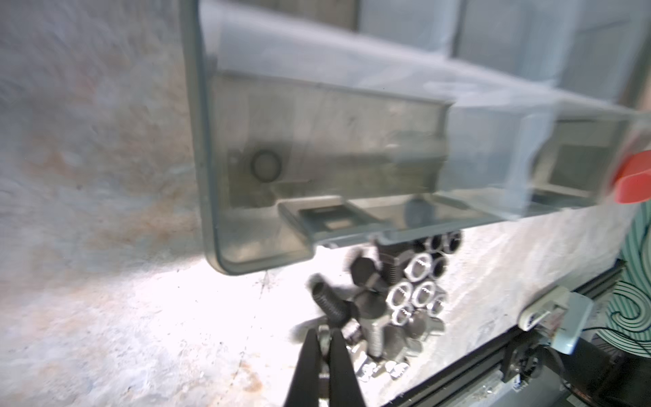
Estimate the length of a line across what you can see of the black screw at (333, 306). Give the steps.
Actual size ≈ 3.1 cm
Opposite edges: (313, 286), (347, 321)
Size in the image = √((347 - 313)² + (321 - 286)²) = 49 px
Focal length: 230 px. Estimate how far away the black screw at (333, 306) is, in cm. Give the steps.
Distance from the camera = focal length · actual size / size in the image = 230 · 3.1 / 49 = 14.6 cm
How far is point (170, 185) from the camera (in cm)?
10.2
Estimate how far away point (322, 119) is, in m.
0.119
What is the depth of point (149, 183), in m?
0.099
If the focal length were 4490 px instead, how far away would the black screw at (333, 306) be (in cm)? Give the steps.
Distance from the camera = focal length · actual size / size in the image = 4490 · 3.1 / 49 = 284.1 cm
